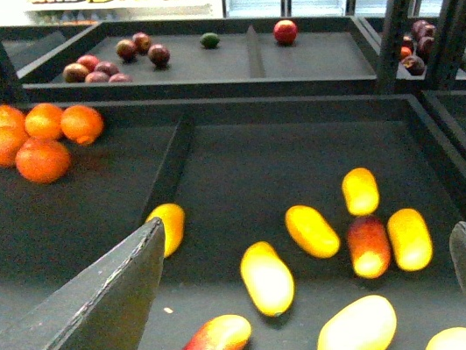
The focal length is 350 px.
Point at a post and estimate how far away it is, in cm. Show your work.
Pixel: (396, 9)
Edges: (384, 14), (407, 17)
Apparent size = sqrt((407 - 384)^2 + (17 - 14)^2) = 23 px
Real size ≈ 5.5 cm
Distance from the camera = focal length * real size / apparent size = 350 * 5.5 / 23 = 83.7 cm
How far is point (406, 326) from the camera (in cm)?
47.5
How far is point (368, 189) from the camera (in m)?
0.649
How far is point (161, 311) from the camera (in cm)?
50.6
